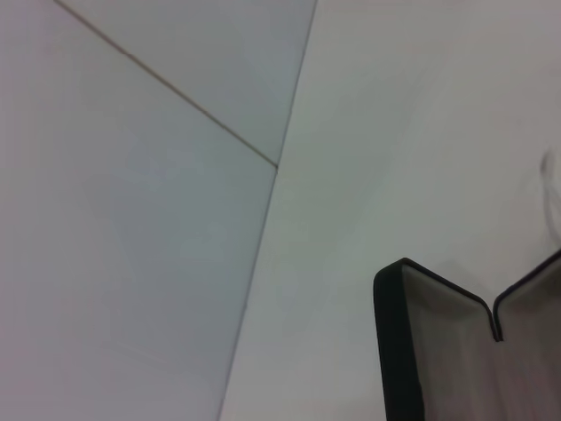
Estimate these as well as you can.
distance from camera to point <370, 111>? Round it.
Approximately 18 inches.
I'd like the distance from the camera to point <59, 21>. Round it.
Approximately 15 inches.
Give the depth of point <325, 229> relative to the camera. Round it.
Approximately 17 inches.
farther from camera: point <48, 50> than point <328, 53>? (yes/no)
No.
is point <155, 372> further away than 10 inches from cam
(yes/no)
Yes.
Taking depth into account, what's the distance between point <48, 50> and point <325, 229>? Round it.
Approximately 9 inches.
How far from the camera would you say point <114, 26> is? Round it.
Approximately 16 inches.
